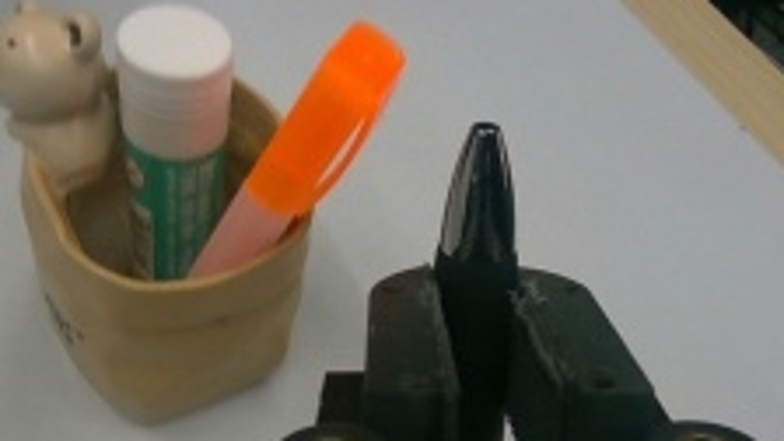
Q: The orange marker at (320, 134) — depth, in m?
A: Somewhere near 0.155 m.
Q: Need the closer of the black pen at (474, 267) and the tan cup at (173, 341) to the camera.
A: Should be the black pen.
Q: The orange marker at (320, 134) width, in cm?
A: I'd say 1.6 cm.
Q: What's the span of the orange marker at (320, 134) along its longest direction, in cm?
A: Approximately 6.5 cm.
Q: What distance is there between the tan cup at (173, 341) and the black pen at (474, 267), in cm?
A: About 11.2 cm apart.
